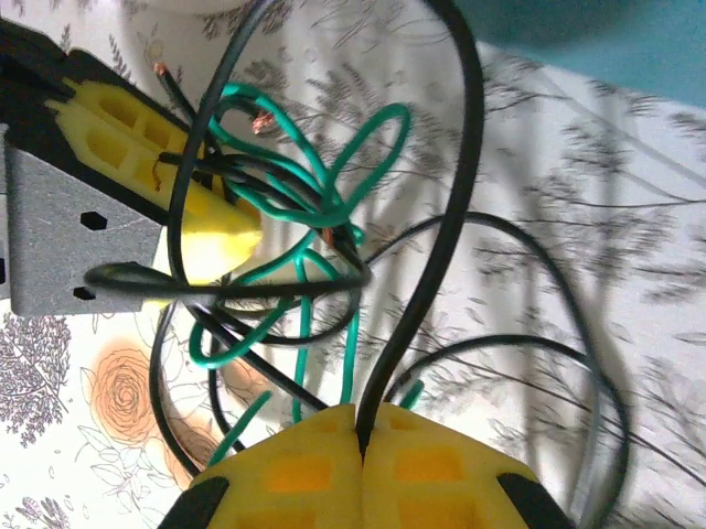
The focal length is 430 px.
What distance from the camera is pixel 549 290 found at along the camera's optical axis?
0.393 ft

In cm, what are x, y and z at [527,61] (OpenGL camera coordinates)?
(5.0, 5.9, -12.4)

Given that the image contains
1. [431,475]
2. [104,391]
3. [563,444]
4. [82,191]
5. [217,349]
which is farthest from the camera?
[104,391]

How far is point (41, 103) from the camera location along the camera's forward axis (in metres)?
0.100

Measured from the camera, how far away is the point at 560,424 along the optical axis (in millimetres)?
117

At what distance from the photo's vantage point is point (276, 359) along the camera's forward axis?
5.84 inches

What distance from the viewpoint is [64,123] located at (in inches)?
3.94

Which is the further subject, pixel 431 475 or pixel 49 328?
pixel 49 328

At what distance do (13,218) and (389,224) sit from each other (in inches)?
3.83

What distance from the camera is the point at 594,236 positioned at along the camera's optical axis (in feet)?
0.382

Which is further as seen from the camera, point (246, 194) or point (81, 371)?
point (81, 371)

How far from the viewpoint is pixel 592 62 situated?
4.60 inches

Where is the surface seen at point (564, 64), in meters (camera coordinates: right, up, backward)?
(0.059, 0.056, -0.120)

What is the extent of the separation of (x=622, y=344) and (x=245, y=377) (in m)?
0.118

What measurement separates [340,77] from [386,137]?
2.8 cm

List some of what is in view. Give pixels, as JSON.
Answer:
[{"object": "long black cable", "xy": [447, 244]}]

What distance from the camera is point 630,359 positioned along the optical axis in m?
0.112

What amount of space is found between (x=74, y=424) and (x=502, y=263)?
184 mm
